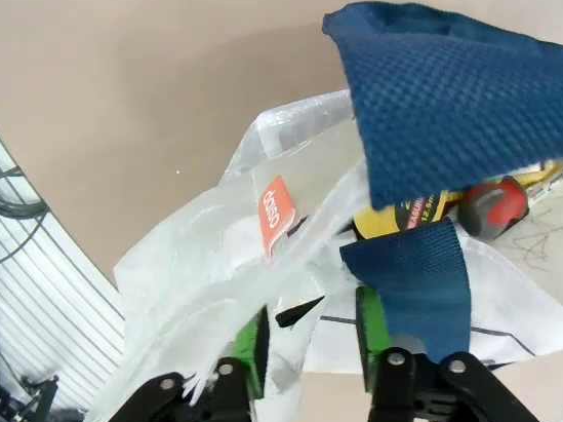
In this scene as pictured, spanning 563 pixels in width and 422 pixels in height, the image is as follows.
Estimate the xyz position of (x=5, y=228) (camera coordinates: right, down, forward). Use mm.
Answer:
(-435, 22, 475)

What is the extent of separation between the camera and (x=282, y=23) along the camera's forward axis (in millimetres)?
240

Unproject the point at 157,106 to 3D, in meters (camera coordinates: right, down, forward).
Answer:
(-0.089, -0.076, 0.253)

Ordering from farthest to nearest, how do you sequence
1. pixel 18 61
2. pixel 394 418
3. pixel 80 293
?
pixel 80 293, pixel 18 61, pixel 394 418

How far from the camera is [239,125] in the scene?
0.26 m

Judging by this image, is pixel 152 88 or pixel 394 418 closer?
pixel 394 418

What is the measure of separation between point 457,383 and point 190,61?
246mm

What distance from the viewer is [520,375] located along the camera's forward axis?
1.260ft

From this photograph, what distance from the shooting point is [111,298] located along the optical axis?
21.36 inches

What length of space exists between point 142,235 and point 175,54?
0.14 meters

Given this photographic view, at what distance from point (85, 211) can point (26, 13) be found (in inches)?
6.71

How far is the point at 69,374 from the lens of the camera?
0.60m

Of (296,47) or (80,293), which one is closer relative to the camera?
(296,47)

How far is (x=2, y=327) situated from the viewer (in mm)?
549

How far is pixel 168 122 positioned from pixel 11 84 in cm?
14.0

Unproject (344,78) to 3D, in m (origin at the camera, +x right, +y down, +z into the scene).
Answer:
(0.045, -0.097, 0.257)

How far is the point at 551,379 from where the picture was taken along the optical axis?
15.71 inches

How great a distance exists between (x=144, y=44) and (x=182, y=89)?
0.04 metres

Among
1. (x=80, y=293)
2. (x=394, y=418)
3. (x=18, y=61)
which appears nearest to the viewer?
(x=394, y=418)

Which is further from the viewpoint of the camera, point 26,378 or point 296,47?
point 26,378

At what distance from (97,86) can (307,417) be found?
36.9 centimetres

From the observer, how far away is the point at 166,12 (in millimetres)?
229

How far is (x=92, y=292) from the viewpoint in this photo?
1.756ft
